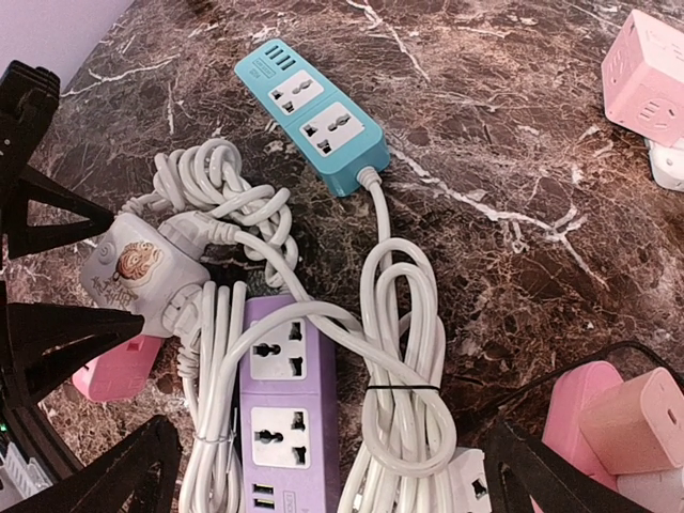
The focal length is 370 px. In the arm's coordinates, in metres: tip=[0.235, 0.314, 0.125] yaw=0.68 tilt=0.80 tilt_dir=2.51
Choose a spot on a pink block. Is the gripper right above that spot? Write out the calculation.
Pink block: at (114, 376)
Where the gripper would land: (373, 417)
Offset right in the picture ≈ -0.164 m
Offset up in the picture ≈ 0.012 m
Picture right, in the arm's axes = (cos(yaw), sin(yaw)) = (cos(0.68), sin(0.68)) = (0.778, 0.629)
Picture up, in the arm's axes = (-sin(yaw), cos(yaw)) = (-0.629, 0.778)
Move = offset right * picture right + offset up * picture up = -0.164 * (0.778, 0.629) + 0.012 * (-0.629, 0.778) = (-0.135, -0.094) m
New position = tip + move = (0.235, 0.314) + (-0.135, -0.094) = (0.100, 0.220) m
Distance to move = sqrt((-0.135)^2 + (-0.094)^2) = 0.165 m
Lined up (within 0.02 m)? 0.165 >= 0.02, so no
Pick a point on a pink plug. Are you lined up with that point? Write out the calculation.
Pink plug: at (633, 424)
Where the gripper would land: (373, 417)
Offset right in the picture ≈ 0.111 m
Offset up in the picture ≈ -0.012 m
Picture right, in the arm's axes = (cos(yaw), sin(yaw)) = (cos(0.68), sin(0.68)) = (0.778, 0.629)
Picture up, in the arm's axes = (-sin(yaw), cos(yaw)) = (-0.629, 0.778)
Move = offset right * picture right + offset up * picture up = 0.111 * (0.778, 0.629) + (-0.012) * (-0.629, 0.778) = (0.094, 0.060) m
New position = tip + move = (0.235, 0.314) + (0.094, 0.060) = (0.329, 0.374) m
Distance to move = sqrt(0.094^2 + 0.060^2) = 0.112 m
Lined up (within 0.02 m)? 0.112 >= 0.02, so no
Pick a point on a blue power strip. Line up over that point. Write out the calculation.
Blue power strip: at (338, 138)
Where the gripper would land: (373, 417)
Offset right in the picture ≈ -0.018 m
Offset up in the picture ≈ 0.164 m
Picture right, in the arm's axes = (cos(yaw), sin(yaw)) = (cos(0.68), sin(0.68)) = (0.778, 0.629)
Picture up, in the arm's axes = (-sin(yaw), cos(yaw)) = (-0.629, 0.778)
Move = offset right * picture right + offset up * picture up = -0.018 * (0.778, 0.629) + 0.164 * (-0.629, 0.778) = (-0.117, 0.116) m
New position = tip + move = (0.235, 0.314) + (-0.117, 0.116) = (0.118, 0.430) m
Distance to move = sqrt((-0.117)^2 + 0.116^2) = 0.165 m
Already lined up (within 0.02 m)? 0.165 >= 0.02, so no
